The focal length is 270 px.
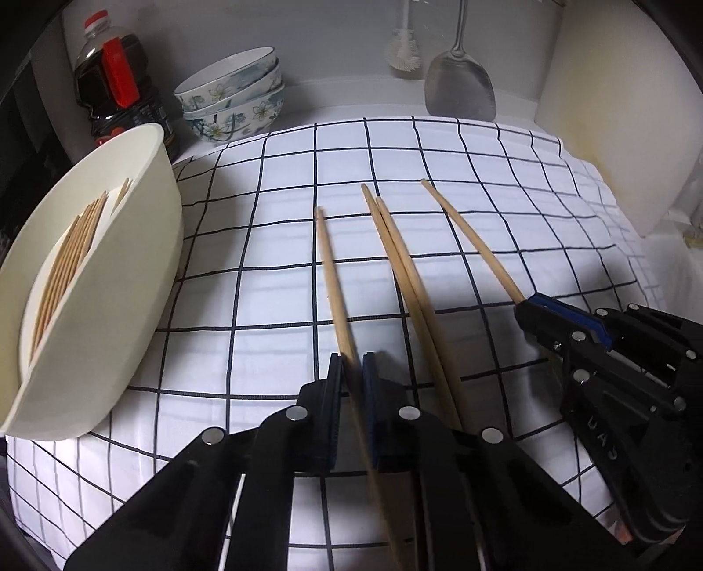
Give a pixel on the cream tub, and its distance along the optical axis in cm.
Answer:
(131, 281), 10.0 cm

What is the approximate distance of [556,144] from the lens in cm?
21.3

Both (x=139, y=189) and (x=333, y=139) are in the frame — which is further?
(x=333, y=139)

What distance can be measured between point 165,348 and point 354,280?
0.123 meters

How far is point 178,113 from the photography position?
255 millimetres

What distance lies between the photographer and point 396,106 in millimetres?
301

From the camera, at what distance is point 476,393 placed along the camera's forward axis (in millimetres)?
119

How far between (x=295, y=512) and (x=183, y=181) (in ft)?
0.906

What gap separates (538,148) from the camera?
21.7 centimetres

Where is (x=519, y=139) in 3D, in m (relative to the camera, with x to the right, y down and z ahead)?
(0.183, -0.168, 0.216)

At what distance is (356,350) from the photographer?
0.134 meters

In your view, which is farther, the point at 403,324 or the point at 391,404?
the point at 403,324

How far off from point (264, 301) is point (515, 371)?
147 mm

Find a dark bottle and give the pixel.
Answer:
(117, 88)

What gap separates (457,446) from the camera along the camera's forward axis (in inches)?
2.62

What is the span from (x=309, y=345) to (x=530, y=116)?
0.495 meters

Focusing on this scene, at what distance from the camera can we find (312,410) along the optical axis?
0.272 ft

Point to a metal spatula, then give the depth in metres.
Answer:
(459, 88), 0.215 metres

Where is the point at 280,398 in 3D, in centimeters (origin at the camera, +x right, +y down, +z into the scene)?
(-3.5, 5.1, 12.2)

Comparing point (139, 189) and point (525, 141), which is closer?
point (139, 189)
